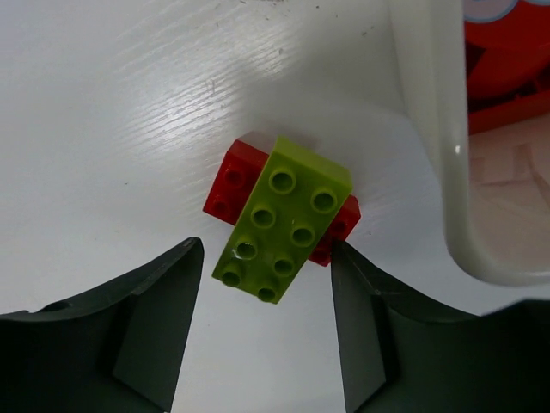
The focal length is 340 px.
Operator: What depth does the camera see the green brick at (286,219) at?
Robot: 12.6 cm
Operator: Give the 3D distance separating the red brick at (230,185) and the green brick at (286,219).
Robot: 2.9 cm
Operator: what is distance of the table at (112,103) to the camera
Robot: 15.3 cm
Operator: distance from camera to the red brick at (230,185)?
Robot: 13.8 cm
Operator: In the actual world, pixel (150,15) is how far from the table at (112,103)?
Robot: 4.3 cm
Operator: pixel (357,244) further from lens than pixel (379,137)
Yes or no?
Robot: yes
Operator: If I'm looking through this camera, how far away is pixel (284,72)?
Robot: 13.9 cm
